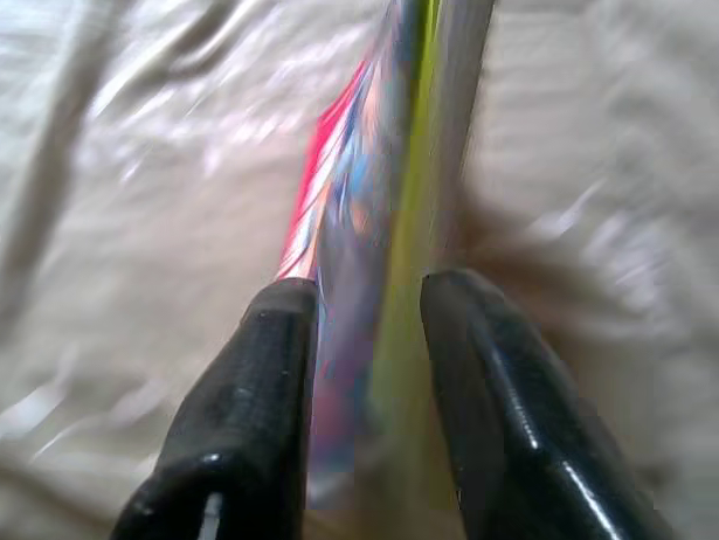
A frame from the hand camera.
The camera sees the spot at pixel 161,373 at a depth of 257 mm.
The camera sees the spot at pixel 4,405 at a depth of 267 mm.
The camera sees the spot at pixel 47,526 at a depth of 252 mm.
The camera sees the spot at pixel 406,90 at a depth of 132 mm.
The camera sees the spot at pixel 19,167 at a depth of 335 mm.
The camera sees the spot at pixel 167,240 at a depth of 290 mm.
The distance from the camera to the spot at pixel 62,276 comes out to 293 mm.
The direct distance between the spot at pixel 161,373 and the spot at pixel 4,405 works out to 99 mm.
